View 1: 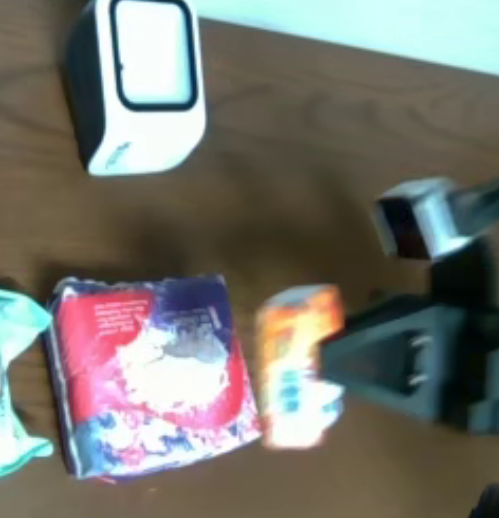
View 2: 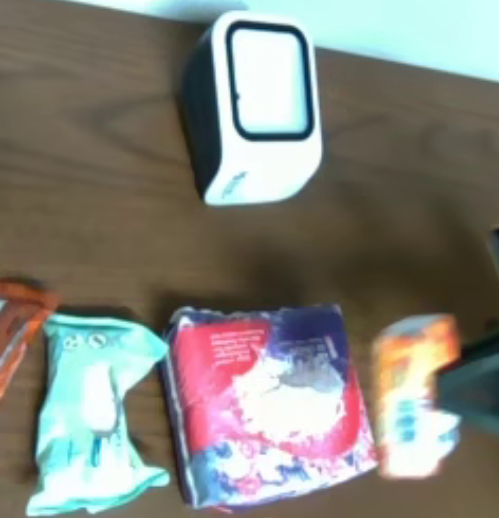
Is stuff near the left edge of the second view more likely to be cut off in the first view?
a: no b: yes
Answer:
b
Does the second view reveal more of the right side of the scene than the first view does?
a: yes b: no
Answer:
b
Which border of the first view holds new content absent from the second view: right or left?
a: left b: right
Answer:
b
